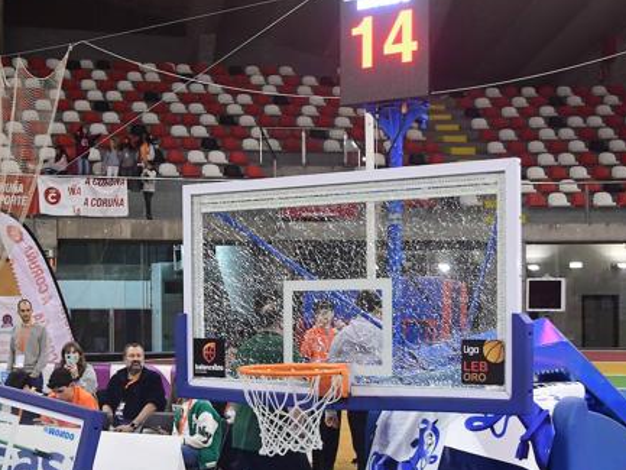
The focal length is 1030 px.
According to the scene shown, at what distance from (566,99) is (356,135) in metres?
6.71

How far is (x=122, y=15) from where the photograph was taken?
2628 cm

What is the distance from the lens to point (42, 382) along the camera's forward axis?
32.6 feet

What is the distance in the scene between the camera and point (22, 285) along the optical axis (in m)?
10.6

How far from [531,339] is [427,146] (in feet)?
55.7

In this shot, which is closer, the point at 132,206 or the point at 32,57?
the point at 132,206

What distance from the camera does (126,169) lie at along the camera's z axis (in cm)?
1607

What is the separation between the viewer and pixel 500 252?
16.3ft

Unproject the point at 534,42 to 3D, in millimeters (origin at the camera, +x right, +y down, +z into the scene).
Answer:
(5650, -4911, 26367)

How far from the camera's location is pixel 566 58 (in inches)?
1075

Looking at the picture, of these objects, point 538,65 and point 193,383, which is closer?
point 193,383

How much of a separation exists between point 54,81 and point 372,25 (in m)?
3.39

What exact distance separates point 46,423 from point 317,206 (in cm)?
197

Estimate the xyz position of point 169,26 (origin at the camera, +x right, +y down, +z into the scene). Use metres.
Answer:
(-3.68, -5.36, 26.54)

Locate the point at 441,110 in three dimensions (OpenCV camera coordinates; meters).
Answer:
(3.03, -2.93, 24.33)

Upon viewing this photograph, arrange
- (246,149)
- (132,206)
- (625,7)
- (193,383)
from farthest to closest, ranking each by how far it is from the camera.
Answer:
(625,7), (246,149), (132,206), (193,383)

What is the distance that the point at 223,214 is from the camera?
5.99 m

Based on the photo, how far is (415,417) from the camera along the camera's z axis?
5.89 meters

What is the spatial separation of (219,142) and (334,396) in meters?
15.6

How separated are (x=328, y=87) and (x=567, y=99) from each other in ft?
18.8

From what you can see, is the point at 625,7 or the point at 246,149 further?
the point at 625,7

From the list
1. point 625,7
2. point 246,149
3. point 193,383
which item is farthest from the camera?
point 625,7

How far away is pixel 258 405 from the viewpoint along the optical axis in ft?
18.4
